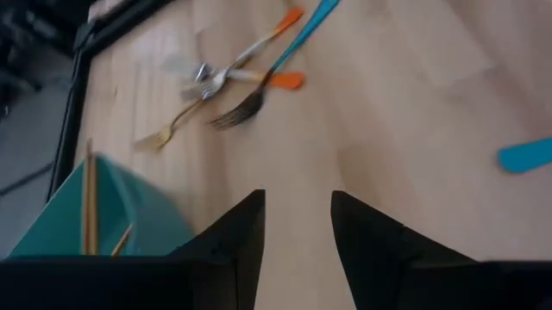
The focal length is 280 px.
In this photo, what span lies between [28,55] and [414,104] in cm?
430.3

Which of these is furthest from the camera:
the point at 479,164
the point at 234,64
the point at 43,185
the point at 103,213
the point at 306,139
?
the point at 43,185

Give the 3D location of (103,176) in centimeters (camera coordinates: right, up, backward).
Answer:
(-16.9, -1.8, -27.0)

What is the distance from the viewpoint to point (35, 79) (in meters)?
3.008

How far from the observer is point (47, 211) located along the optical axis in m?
0.274

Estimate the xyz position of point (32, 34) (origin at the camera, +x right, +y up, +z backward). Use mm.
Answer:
(-2094, 1058, -2363)

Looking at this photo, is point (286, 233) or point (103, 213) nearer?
point (286, 233)

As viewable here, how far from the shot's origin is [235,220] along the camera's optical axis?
0.077 metres

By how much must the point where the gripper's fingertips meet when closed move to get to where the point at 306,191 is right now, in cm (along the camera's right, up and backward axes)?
(1.5, -1.0, -13.3)

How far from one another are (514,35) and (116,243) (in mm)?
416

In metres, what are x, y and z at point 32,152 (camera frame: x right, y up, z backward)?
(-2.188, 0.044, -2.464)

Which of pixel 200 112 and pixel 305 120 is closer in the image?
pixel 305 120

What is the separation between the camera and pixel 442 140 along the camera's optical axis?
8.21 inches

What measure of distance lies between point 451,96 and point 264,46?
0.207 meters

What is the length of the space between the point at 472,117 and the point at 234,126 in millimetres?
217

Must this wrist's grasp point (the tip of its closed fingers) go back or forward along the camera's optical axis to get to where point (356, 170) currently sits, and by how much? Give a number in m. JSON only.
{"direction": "forward", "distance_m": 0.120}

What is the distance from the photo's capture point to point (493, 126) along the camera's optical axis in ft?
0.646

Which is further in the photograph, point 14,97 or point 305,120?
point 14,97

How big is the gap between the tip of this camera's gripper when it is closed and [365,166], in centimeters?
13.3

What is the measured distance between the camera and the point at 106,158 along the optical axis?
0.826ft

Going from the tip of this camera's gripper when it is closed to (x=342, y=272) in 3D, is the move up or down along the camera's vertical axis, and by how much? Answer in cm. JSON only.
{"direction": "down", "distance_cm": 6.6}

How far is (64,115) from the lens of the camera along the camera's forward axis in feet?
1.506

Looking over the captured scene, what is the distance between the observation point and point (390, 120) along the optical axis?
232mm

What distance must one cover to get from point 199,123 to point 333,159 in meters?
0.173

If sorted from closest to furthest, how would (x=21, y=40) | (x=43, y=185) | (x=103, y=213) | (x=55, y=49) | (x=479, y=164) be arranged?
(x=479, y=164) < (x=103, y=213) < (x=43, y=185) < (x=55, y=49) < (x=21, y=40)

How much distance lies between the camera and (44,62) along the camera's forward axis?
3100mm

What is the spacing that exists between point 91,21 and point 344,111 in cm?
56.6
